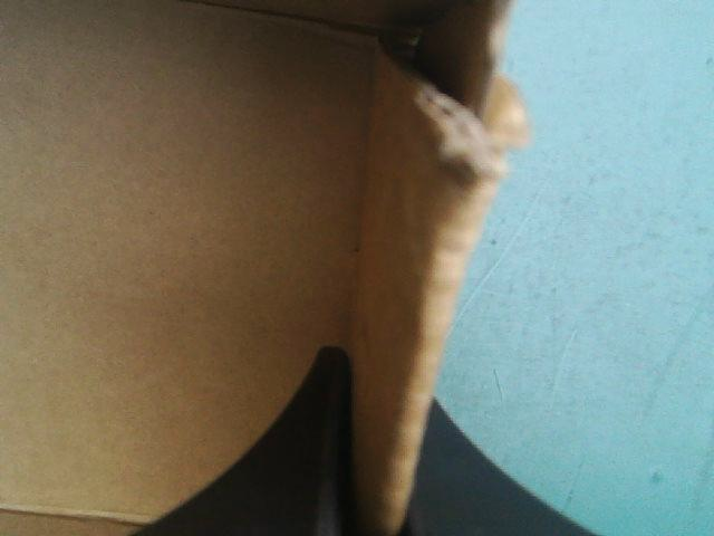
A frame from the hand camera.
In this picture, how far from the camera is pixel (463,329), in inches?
8.5
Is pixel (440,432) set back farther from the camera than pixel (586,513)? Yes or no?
No.
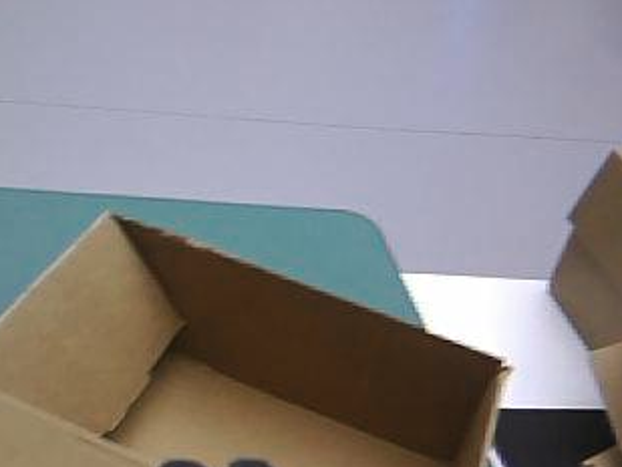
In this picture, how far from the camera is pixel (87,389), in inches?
23.2
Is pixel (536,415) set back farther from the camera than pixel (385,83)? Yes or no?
No.
